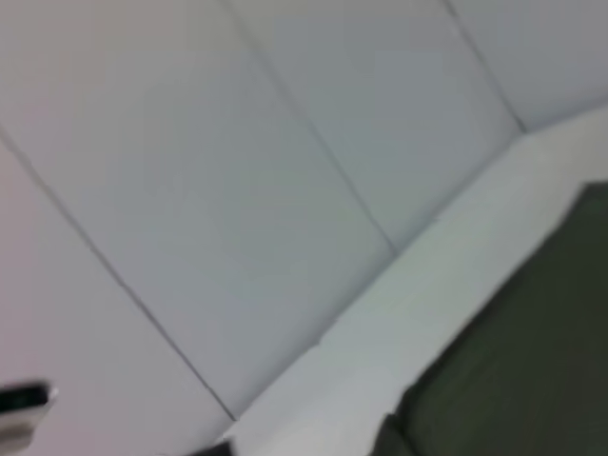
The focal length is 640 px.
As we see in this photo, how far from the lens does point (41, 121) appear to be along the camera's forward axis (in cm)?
83.9

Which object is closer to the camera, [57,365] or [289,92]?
[57,365]

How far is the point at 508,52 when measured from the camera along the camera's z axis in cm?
115.2

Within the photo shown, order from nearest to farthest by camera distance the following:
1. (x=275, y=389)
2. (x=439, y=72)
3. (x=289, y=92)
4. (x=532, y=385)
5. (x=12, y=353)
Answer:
(x=532, y=385) < (x=12, y=353) < (x=275, y=389) < (x=289, y=92) < (x=439, y=72)

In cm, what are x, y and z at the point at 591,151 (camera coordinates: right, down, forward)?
(40.5, -10.8, 90.2)

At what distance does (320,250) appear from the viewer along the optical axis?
39.98 inches

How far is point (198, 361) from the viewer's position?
904mm

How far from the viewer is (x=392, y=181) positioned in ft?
3.595

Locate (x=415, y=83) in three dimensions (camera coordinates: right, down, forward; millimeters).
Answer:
(199, -257, 1140)

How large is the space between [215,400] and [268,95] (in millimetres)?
468

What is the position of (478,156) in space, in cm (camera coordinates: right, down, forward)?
(32.7, -13.4, 119.4)

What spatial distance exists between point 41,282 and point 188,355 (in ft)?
0.712

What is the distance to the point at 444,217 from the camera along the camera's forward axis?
1.080 meters

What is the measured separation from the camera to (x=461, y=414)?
1.784 feet

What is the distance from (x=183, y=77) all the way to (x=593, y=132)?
2.024ft

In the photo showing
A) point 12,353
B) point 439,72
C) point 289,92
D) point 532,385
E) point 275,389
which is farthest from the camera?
point 439,72

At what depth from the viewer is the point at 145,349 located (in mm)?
872

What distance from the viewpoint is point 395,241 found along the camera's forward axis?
1088mm

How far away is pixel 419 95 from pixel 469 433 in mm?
750

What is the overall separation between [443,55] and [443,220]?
0.323 meters

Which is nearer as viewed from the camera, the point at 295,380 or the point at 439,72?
the point at 295,380

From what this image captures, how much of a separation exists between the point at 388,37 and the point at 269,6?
0.227m
